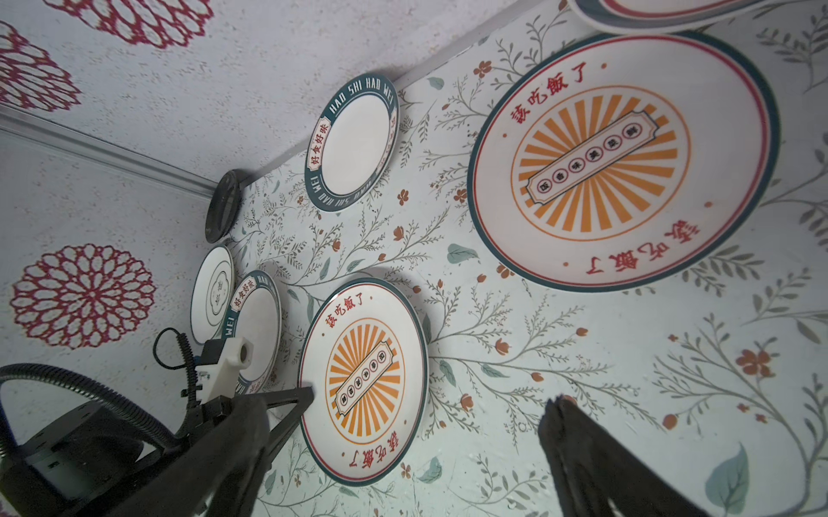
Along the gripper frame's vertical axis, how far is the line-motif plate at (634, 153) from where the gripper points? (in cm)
up 5.4cm
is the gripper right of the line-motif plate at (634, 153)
no
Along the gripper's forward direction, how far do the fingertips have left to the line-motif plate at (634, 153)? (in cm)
roughly 14.5cm
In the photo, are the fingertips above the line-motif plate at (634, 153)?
no
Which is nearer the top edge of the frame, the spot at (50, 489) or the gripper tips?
the gripper tips
